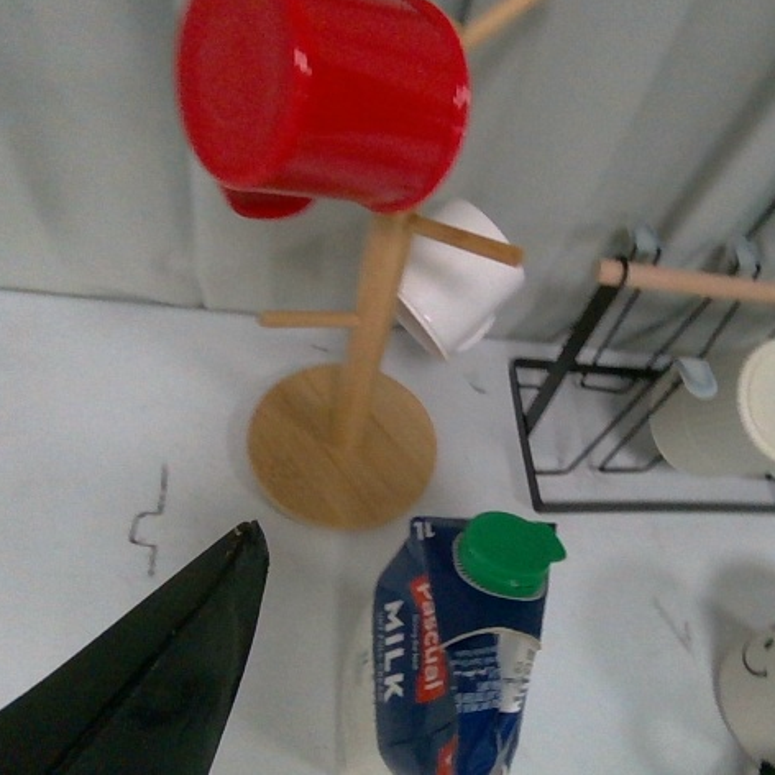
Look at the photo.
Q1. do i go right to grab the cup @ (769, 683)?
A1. Yes

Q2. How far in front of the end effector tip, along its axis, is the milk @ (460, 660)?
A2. 5.0cm

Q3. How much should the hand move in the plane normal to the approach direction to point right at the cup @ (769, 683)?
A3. Right 16.6cm, down 26.0cm

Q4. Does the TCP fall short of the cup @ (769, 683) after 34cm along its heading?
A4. No

